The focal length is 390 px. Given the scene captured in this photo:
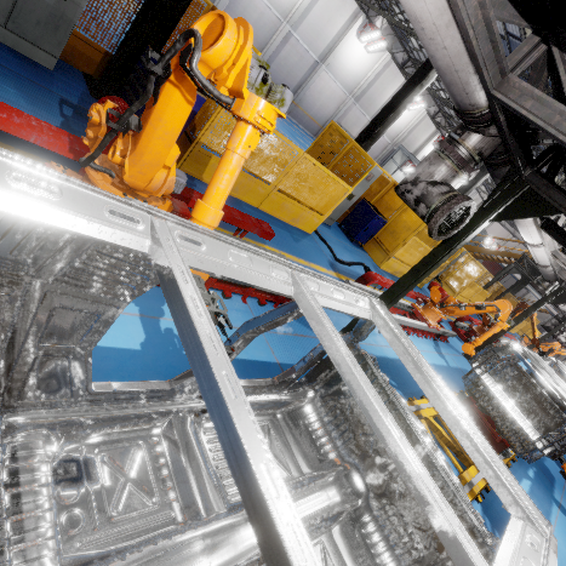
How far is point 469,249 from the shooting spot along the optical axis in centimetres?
2380

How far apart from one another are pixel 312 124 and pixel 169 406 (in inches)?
1214

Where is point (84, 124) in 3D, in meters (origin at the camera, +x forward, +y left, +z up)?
(5.44, 2.74, 2.20)

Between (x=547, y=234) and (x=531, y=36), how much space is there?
4868 mm

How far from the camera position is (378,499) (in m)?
2.97

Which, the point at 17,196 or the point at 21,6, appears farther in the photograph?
the point at 21,6

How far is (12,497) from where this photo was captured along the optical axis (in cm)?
166

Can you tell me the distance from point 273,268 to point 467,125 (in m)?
3.69

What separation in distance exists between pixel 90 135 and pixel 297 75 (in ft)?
88.4

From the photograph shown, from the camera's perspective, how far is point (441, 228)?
4.55 meters

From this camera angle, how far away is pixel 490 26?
281 centimetres

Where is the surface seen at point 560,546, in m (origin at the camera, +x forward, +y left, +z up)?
(6.61, -4.84, -4.58)

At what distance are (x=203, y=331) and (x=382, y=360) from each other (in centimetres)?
652

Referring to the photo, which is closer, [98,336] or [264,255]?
[264,255]

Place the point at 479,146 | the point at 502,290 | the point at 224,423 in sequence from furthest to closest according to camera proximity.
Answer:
the point at 502,290 → the point at 479,146 → the point at 224,423

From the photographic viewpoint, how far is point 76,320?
5.14ft

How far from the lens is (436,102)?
113ft

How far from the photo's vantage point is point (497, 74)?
128 inches

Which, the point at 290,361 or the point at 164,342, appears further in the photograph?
the point at 290,361

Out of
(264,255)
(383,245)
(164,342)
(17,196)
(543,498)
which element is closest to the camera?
(17,196)

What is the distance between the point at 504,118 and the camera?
377cm

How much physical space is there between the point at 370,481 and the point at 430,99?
37.8 metres

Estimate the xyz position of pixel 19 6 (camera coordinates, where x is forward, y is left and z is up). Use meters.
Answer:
(5.24, 3.48, 3.66)
